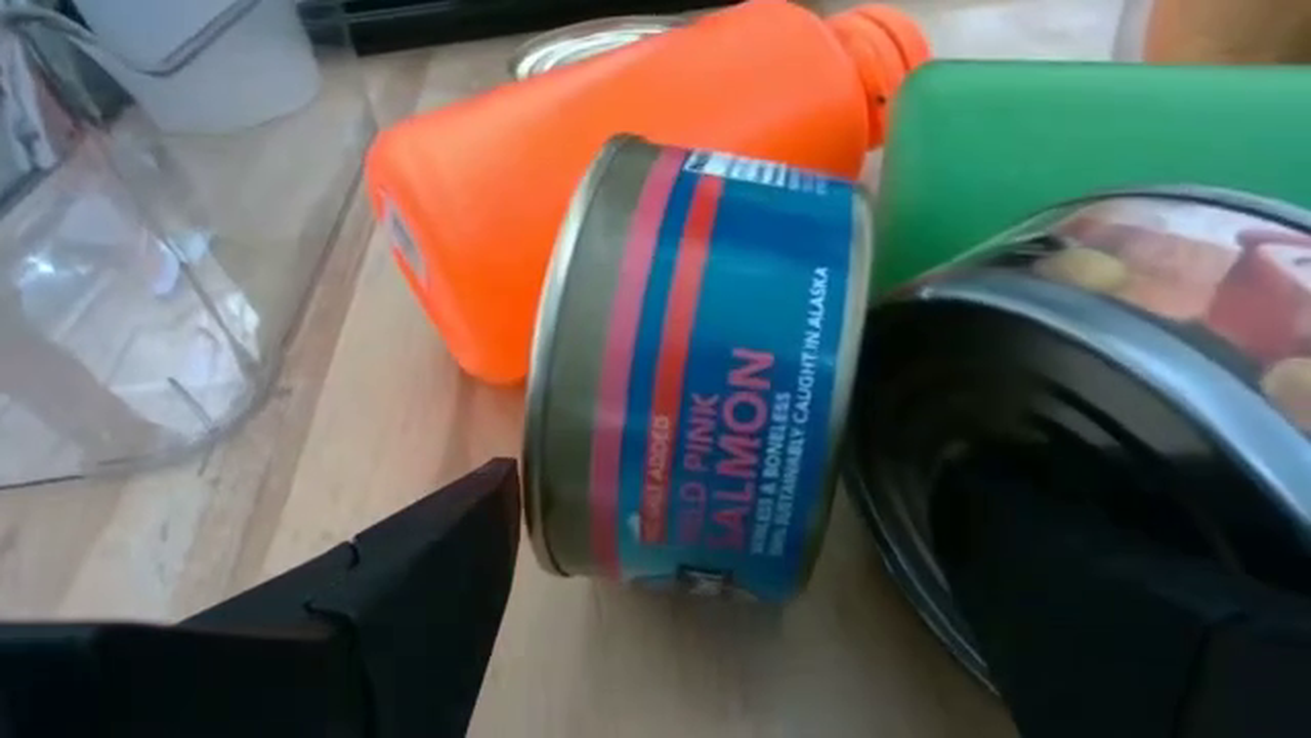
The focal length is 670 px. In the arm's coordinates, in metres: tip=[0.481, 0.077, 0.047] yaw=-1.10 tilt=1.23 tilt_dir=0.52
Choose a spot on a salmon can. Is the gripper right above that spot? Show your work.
Salmon can: pixel (687, 388)
Where the gripper would land: (723, 487)
Error right in the image ≈ -0.003 m
Error up in the image ≈ -0.004 m
Image right, in the arm's axes = (cos(yaw), sin(yaw)) = (cos(-1.10), sin(-1.10)) = (0.454, -0.891)
Image up, in the arm's axes = (-sin(yaw), cos(yaw)) = (0.891, 0.454)
Move = error right × image right + error up × image up = -0.003 × (0.454, -0.891) + (-0.004) × (0.891, 0.454) = (-0.005, 0.001) m
Goal = tip + move = (0.481, 0.077) + (-0.005, 0.001) = (0.476, 0.078) m
Length of the move = √((-0.005)² + 0.001²) = 0.005 m
Lined up (within 0.02 m)? 0.005 < 0.02, so yes
